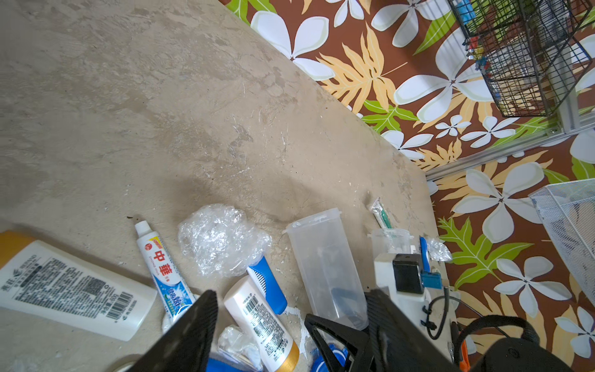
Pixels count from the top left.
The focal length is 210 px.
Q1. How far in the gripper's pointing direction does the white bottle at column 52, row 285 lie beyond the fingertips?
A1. 47 mm from the fingertips.

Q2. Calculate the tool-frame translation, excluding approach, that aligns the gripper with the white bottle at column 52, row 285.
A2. Move 187 mm to the left and 49 mm down.

